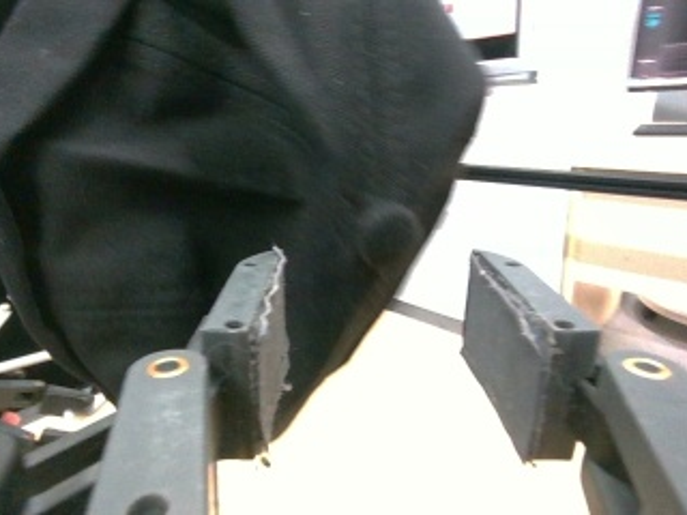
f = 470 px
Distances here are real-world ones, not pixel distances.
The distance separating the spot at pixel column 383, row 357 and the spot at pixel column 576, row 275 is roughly 1.07m.
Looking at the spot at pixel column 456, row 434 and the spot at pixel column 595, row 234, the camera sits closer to the spot at pixel column 456, row 434.
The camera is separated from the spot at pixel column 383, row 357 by 0.59m.
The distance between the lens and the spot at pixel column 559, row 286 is 1.45m.
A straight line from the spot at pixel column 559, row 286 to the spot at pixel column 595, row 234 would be 0.19m long.
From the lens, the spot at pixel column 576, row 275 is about 1.43m away.
